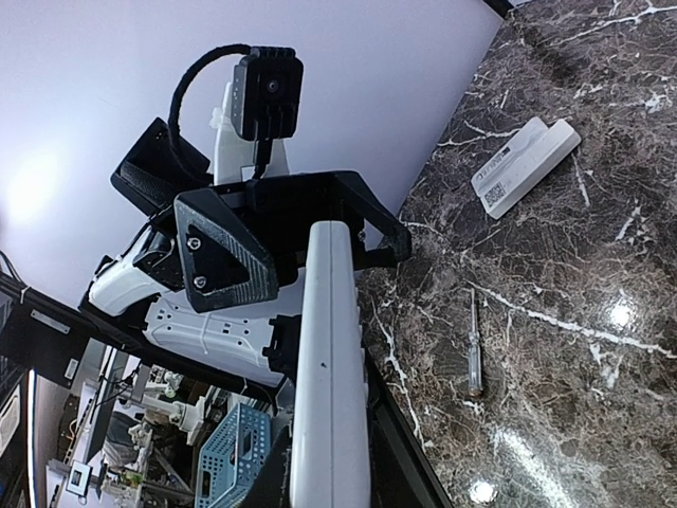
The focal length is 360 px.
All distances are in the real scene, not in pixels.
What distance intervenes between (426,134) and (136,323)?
608mm

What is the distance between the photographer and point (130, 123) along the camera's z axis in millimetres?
541

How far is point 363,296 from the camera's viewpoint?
642 mm

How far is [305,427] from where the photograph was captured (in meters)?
0.07

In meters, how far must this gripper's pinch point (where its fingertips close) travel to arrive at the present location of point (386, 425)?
0.39

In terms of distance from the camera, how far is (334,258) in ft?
0.41

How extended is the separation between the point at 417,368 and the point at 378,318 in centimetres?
14.3

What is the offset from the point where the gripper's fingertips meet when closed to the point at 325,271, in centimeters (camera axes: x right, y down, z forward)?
(-0.1, -4.6, 2.6)

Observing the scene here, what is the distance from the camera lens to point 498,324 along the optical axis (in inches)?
13.93

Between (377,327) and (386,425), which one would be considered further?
(377,327)

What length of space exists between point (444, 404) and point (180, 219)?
33.7cm

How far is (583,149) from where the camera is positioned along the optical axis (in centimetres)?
32.3

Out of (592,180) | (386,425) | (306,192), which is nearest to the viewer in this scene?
(306,192)

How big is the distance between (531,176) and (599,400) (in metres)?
0.26

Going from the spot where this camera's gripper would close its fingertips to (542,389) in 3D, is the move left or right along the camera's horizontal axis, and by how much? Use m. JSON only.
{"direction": "right", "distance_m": 0.192}

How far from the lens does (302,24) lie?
1.799 ft

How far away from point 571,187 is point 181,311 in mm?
532

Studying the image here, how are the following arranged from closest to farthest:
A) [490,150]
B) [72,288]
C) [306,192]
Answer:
[306,192] < [490,150] < [72,288]

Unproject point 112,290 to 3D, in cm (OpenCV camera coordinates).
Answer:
(-26.8, 4.4, 39.5)

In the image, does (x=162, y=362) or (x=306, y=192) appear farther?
(x=162, y=362)

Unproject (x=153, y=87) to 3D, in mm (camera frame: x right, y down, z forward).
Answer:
(-301, -289, 530)

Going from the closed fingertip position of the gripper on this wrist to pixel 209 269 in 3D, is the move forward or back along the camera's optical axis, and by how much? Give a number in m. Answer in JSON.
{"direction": "forward", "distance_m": 0.089}

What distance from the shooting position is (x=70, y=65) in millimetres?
473

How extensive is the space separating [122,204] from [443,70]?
2.172ft

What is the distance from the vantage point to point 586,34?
35.3 centimetres

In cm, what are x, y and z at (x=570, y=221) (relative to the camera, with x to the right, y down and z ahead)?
(24.9, -3.4, 31.5)

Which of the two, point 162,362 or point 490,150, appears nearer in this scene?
point 490,150
